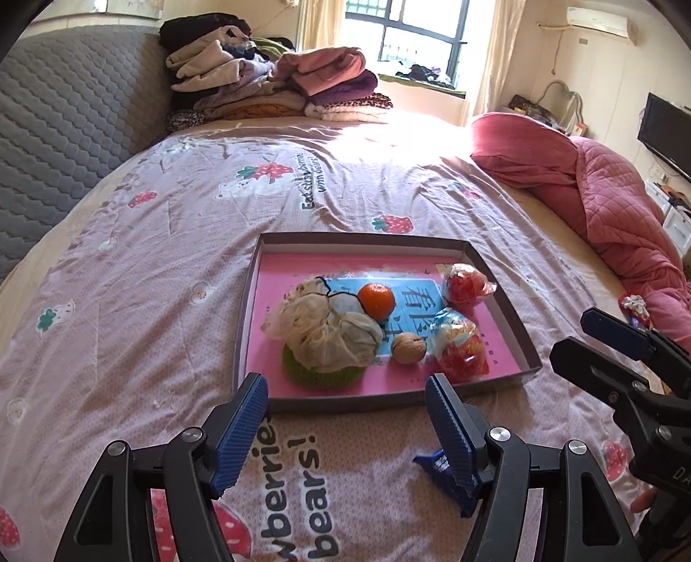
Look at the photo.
Judging by eye, the spot at (511,164) is 70.6 centimetres from the camera.
Of the spot at (141,290) and the spot at (536,455), nearest the camera position is the spot at (536,455).
The distance from the camera to the spot at (320,416) is 21.5 centimetres.
In camera coordinates, the spot at (414,320) has a depth of 30.5 centimetres.
The estimated depth of the spot at (513,212) from the camera is 54.4 centimetres.
